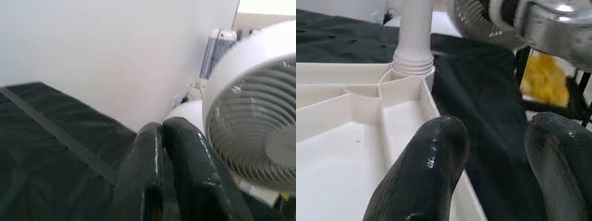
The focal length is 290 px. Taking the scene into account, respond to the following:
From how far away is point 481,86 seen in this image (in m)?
0.43

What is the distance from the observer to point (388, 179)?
0.225 feet

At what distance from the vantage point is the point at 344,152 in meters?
0.26

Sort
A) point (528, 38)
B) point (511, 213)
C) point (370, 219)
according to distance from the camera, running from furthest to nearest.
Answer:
point (528, 38)
point (511, 213)
point (370, 219)

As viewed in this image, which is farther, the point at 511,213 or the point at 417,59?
the point at 417,59

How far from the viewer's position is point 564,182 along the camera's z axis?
0.07 m

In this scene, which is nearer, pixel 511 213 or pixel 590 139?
pixel 590 139

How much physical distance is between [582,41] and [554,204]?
24.0 cm

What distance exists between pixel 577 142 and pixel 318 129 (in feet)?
0.84

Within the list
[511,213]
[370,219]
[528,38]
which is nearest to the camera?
[370,219]

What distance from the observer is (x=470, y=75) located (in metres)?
0.46

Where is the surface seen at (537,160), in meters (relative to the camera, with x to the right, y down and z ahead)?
(0.030, 0.016, 0.090)

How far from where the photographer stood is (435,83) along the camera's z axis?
42.8 cm

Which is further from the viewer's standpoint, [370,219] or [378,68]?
[378,68]

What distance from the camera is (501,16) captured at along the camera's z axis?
339 millimetres

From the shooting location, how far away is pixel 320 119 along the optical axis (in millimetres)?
276

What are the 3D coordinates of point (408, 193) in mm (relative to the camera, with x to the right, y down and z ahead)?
(-7, 18, 62)

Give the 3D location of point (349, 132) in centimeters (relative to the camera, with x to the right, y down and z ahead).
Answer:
(-9.0, 2.1, 28.7)

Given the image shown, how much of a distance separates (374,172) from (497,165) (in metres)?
0.12

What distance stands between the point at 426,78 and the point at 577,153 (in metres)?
0.29

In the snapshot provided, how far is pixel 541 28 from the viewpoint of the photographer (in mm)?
293

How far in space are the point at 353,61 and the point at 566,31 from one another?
0.32m

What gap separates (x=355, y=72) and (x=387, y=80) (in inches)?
1.44
